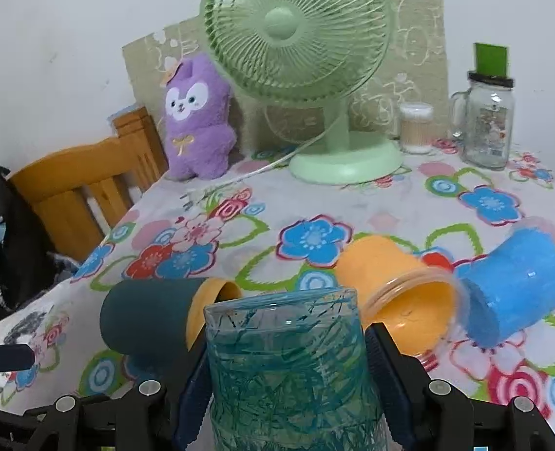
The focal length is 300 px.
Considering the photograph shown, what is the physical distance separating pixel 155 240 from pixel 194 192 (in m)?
0.122

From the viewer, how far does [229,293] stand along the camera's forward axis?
21.3 centimetres

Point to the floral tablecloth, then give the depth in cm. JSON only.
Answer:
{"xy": [393, 211], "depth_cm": 31.7}

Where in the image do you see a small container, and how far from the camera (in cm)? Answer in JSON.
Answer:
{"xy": [416, 127], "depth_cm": 41.4}

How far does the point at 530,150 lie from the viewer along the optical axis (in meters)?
0.402

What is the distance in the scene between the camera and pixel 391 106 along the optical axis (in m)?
0.477

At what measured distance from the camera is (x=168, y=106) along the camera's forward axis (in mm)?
474

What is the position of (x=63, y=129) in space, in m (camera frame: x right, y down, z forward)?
(-0.546, -0.257, 0.594)

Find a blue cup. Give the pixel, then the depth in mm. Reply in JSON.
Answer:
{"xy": [515, 289], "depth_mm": 135}

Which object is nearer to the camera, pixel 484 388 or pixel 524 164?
pixel 484 388

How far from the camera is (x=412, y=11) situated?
372 mm

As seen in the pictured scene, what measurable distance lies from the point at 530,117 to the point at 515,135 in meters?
0.054

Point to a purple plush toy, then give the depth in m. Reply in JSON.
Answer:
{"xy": [196, 119], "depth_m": 0.453}

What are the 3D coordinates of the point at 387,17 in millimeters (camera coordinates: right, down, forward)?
(108, -218, 240)

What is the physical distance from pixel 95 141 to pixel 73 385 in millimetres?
592

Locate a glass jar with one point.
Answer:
[488, 124]

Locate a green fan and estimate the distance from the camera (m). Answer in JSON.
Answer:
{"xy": [296, 31], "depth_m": 0.256}

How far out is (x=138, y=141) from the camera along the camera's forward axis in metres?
0.541

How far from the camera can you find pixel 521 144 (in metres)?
0.437

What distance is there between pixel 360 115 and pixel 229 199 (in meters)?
0.281

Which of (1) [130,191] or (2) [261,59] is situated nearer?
(2) [261,59]

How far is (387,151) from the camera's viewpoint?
1.344ft
